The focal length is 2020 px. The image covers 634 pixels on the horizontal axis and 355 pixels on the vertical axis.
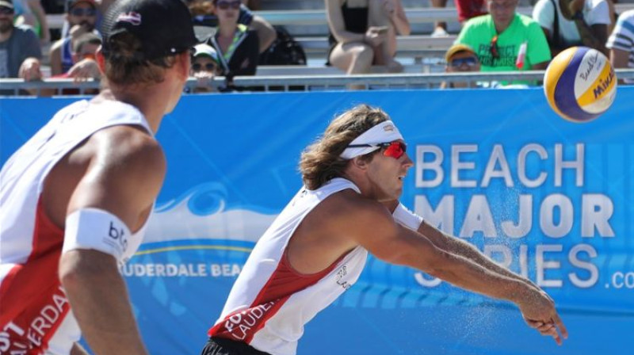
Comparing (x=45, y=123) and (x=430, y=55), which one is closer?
(x=45, y=123)

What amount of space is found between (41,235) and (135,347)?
18.1 inches

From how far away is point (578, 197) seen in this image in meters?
12.4

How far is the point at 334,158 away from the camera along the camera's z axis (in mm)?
8234

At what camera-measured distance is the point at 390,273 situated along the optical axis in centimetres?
1279

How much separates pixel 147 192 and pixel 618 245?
8.46m

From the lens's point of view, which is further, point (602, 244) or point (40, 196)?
point (602, 244)

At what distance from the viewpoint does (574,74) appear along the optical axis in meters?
11.7

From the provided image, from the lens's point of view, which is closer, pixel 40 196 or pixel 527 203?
pixel 40 196

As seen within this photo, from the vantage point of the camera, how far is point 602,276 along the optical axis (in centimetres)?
1238

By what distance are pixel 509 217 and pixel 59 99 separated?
3.22 m

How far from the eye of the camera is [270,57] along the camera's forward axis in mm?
17250

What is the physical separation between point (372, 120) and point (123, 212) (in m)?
4.31

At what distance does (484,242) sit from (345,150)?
4.39 meters

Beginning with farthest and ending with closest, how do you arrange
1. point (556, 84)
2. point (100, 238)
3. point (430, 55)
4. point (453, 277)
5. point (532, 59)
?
point (430, 55)
point (532, 59)
point (556, 84)
point (453, 277)
point (100, 238)

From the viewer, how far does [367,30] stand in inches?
623

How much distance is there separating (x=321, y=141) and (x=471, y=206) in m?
4.22

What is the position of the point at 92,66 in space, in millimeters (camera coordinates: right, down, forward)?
(-1545, -766, 13922)

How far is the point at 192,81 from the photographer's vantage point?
13.6 m

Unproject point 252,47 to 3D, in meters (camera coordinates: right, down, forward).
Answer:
(-0.49, -0.99, 15.34)

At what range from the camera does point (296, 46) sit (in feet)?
57.0

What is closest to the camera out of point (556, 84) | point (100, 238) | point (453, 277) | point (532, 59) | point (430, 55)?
point (100, 238)

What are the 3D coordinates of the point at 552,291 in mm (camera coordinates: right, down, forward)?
(1451, 700, 12453)
